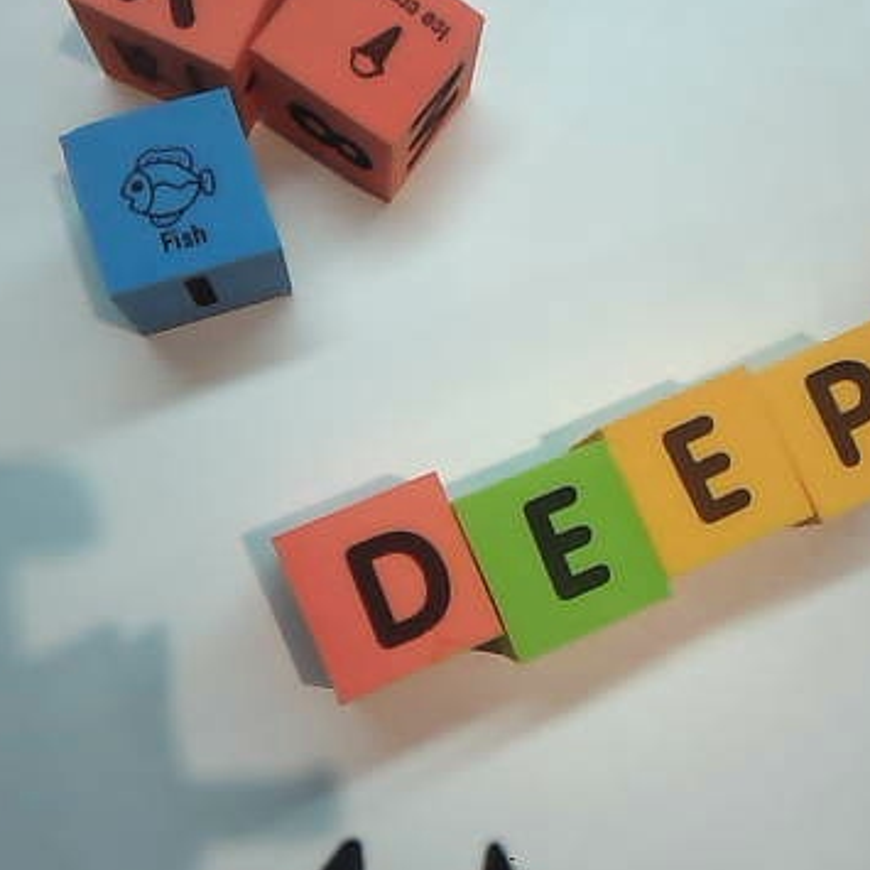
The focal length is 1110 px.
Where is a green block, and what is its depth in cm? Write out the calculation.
Pixel: (555, 535)
Edges: (528, 471), (596, 629)
Apparent size = √((596 − 528)² + (629 − 471)²) = 172 px
True size ≈ 5.0 cm
Depth = focal length × true size ÷ apparent size = 1110 × 5.0 ÷ 172 = 32.3 cm
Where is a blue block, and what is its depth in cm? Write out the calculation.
Pixel: (162, 175)
Edges: (143, 107), (207, 314)
Apparent size = √((207 − 143)² + (314 − 107)²) = 217 px
True size ≈ 6.4 cm
Depth = focal length × true size ÷ apparent size = 1110 × 6.4 ÷ 217 = 32.7 cm
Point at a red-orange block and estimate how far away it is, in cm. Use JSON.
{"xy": [366, 60], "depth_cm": 33.1}
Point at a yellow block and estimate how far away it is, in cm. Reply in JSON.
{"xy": [856, 412], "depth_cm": 34.0}
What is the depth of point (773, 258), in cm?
39.6
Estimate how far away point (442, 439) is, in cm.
37.0
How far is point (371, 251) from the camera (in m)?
0.375
